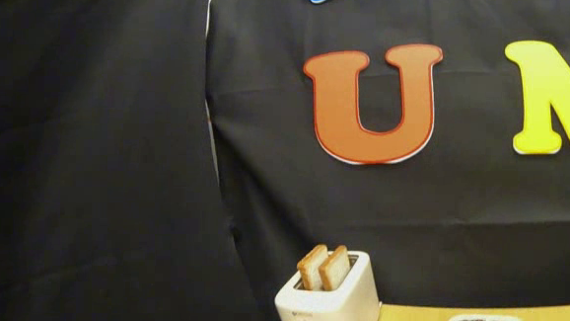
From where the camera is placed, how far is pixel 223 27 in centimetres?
77.1

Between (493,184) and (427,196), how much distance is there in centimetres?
13.9

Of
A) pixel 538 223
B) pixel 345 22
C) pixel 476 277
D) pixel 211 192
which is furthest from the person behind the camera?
pixel 211 192

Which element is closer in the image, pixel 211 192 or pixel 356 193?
pixel 356 193

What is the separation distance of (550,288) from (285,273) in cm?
66.4

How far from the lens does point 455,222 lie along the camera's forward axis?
0.550 metres

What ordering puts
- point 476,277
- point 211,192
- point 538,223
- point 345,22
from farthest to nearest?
point 211,192 > point 345,22 > point 476,277 > point 538,223

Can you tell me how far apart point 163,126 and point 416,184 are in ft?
1.896

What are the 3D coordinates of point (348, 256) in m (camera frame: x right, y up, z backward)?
(0.110, -0.198, -0.541)

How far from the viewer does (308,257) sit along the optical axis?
1.571 ft

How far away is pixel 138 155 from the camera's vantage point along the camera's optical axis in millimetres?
644

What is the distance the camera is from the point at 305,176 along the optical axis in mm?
705

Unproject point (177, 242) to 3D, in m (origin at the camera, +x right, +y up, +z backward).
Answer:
(-0.263, -0.196, -0.680)

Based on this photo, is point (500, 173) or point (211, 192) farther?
point (211, 192)

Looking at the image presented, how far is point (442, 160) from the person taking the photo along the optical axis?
55.8 cm

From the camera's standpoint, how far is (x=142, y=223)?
63.2 cm

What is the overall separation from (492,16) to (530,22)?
0.082 meters

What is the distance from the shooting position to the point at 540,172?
45.6 cm

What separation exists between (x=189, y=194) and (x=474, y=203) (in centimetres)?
62.9

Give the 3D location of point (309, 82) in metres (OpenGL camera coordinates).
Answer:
(0.045, 0.201, -0.705)

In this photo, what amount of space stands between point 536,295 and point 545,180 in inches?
12.11

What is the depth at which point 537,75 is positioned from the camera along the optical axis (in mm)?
449

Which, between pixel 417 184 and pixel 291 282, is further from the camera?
pixel 417 184
